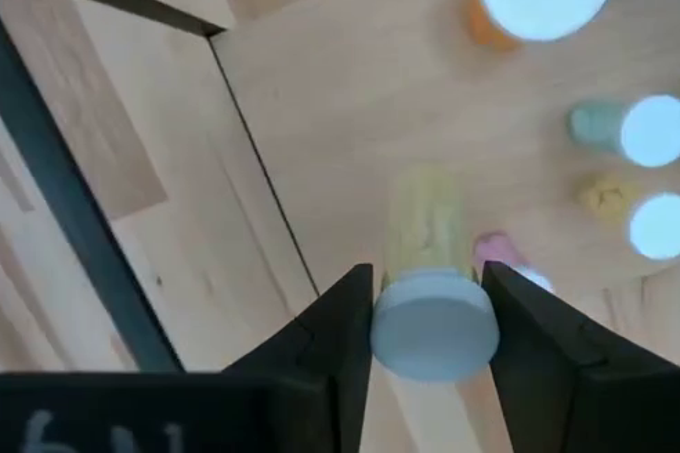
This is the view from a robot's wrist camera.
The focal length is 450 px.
[INFO] the wide white cap at (436,328) distance (gripper tips): 0.9 inches
